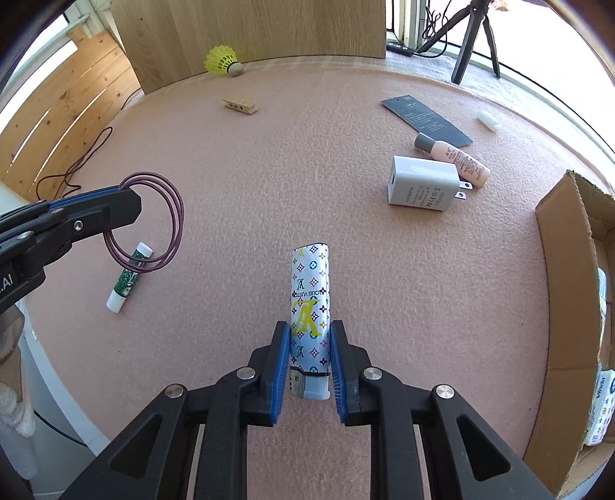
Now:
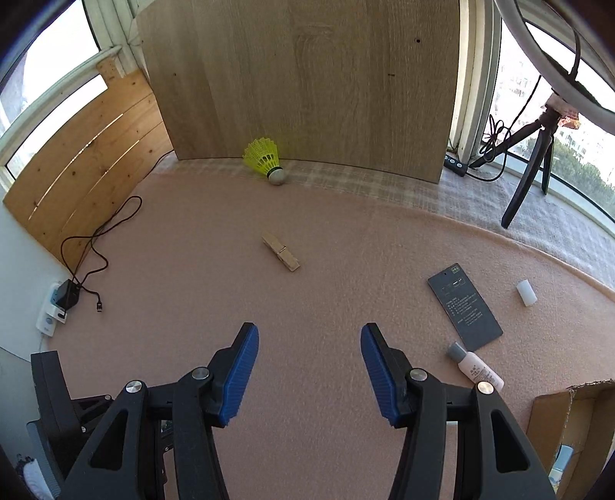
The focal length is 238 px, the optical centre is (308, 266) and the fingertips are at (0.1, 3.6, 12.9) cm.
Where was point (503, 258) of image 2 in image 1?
[457, 98]
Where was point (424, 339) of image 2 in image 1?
[387, 138]
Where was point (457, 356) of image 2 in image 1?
[426, 146]
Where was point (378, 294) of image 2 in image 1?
[334, 112]
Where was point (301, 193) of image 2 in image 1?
[258, 74]
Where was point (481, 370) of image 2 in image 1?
[456, 153]
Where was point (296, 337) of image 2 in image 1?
[255, 151]
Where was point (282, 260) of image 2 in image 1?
[241, 110]
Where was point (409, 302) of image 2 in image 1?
[365, 115]
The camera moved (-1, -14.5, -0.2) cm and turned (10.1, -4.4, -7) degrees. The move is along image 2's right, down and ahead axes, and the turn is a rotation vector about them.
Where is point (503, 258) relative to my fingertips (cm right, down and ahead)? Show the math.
Match in image 1: (457, 98)
Lens distortion: too large to triangulate
Estimated depth ≈ 22.4 cm
Right of the camera ≈ 24.6 cm
Down from the camera ≈ -1.1 cm
From the fingertips = (right, down, depth) − fingertips = (24.6, -1.1, 22.4) − (0.1, 3.6, 12.9) = (24.5, -4.7, 9.5) cm
Would the fingertips close on that exact spot? no
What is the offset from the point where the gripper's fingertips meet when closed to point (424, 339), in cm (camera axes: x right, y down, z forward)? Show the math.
Match in image 1: (387, 138)
Lens distortion: too large to triangulate
Estimated depth ≈ 20.2 cm
Right of the camera ≈ 11.1 cm
Down from the camera ≈ 7.0 cm
From the fingertips = (right, down, depth) − fingertips = (11.1, 7.0, 20.2) − (0.1, 3.6, 12.9) = (11.0, 3.4, 7.3) cm
Would the fingertips close on that exact spot? no
